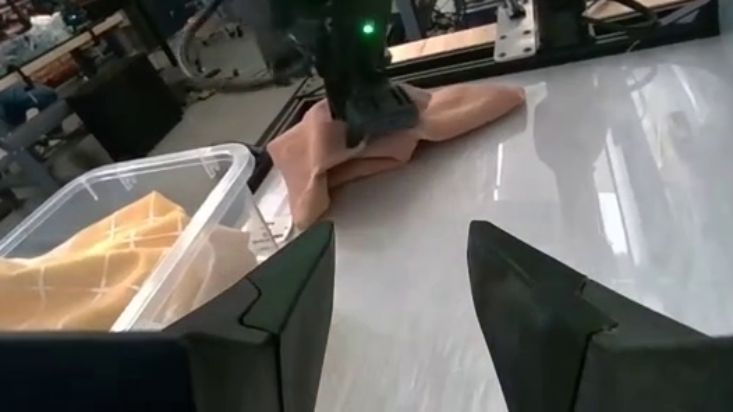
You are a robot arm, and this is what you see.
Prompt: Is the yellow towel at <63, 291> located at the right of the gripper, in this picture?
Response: No.

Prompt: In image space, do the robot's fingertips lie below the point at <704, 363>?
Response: No.

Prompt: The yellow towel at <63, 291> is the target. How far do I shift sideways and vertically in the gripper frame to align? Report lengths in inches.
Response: 7.3 to the left, then 4.0 down

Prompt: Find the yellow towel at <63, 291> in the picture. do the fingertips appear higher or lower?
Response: Higher.

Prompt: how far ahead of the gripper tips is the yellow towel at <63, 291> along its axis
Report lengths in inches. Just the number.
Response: 4.7

